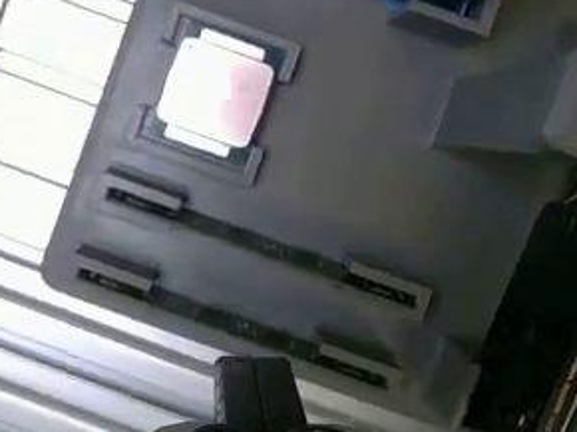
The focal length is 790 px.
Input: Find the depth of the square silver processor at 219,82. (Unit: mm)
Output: 331 mm
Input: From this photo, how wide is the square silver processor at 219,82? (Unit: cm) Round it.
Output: 4 cm
